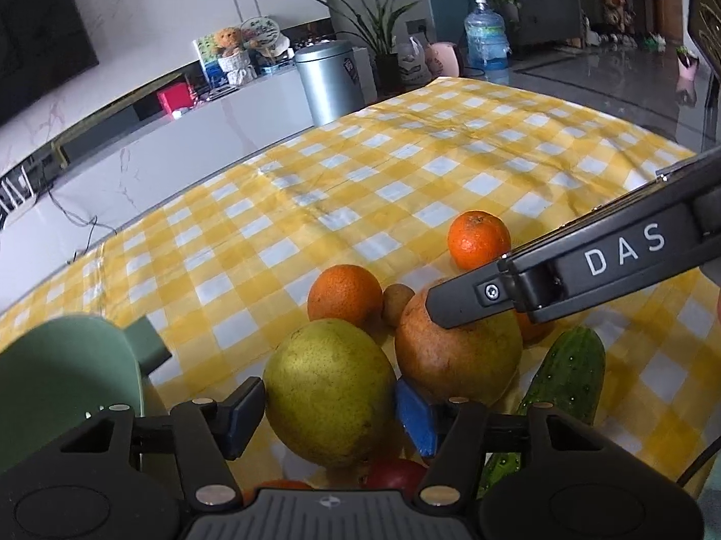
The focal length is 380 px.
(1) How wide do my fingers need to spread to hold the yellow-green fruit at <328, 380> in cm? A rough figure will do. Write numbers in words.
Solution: Six centimetres.
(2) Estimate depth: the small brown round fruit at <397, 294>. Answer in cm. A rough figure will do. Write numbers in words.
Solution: Twenty-three centimetres.
